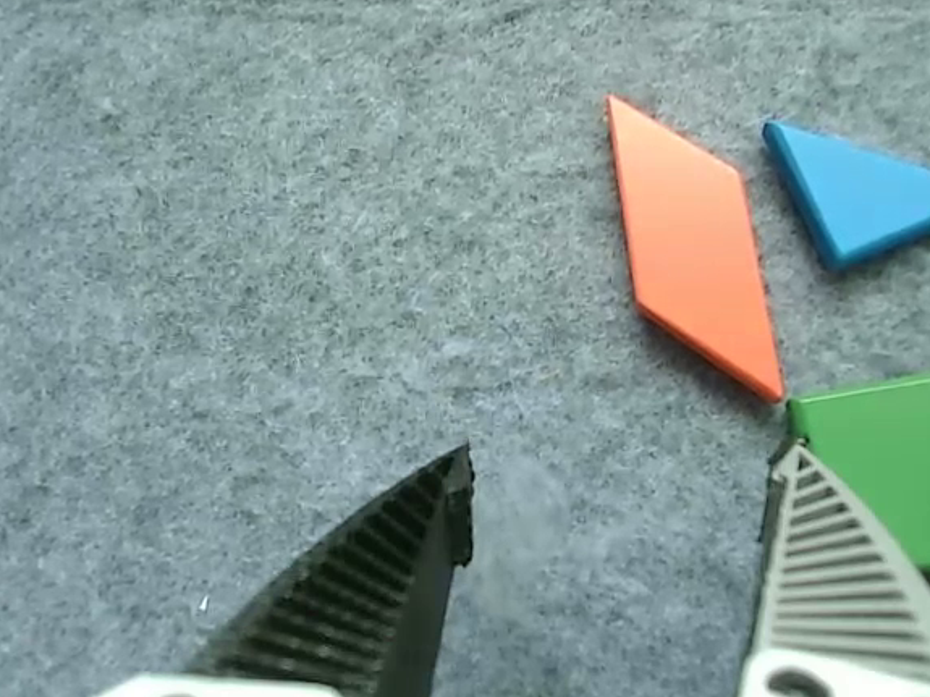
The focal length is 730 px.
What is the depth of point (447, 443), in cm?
15.9
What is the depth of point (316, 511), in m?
0.16
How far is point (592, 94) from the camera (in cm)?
17.0
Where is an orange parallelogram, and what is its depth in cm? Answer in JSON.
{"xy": [694, 248], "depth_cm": 14.8}
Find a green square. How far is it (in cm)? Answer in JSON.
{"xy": [917, 466], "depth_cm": 13.2}
